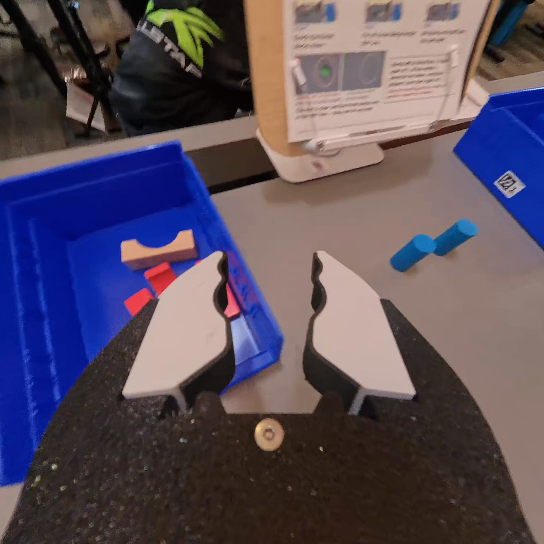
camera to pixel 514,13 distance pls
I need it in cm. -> 222.8cm.
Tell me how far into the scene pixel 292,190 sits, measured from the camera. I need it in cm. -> 42.0cm.
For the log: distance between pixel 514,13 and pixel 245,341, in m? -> 3.925m.
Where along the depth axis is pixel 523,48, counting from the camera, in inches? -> 97.1in.
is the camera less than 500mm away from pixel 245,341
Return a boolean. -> True
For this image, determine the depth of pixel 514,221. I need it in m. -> 0.433m.
